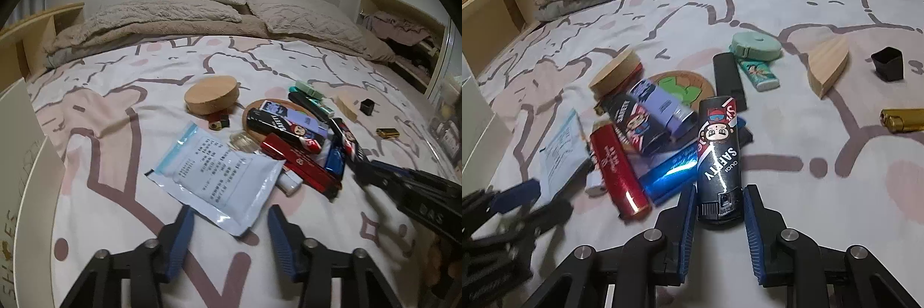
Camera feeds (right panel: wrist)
The physical width of the black cartoon lighter at [718, 159] comes out to 0.024 meters.
Comparing how far the wooden wedge at [828, 66] and the black cartoon lighter at [718, 159] are from the camera, the farther is the wooden wedge.
